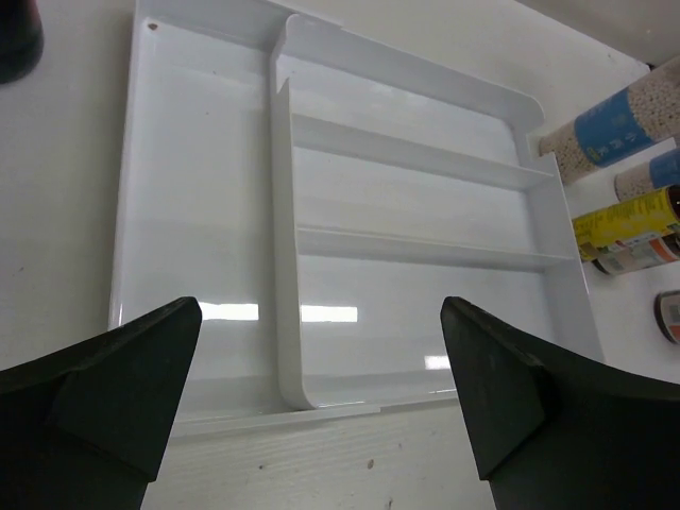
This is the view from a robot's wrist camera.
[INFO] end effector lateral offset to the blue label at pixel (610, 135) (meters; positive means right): 0.262
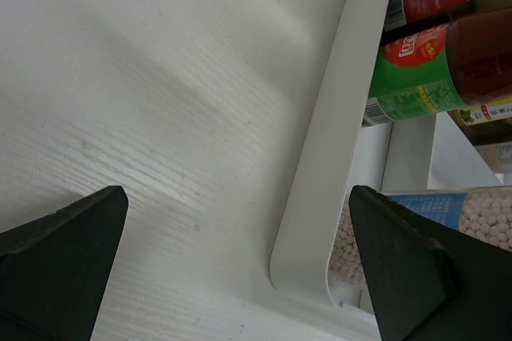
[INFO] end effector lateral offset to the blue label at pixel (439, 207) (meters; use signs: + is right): 0.096
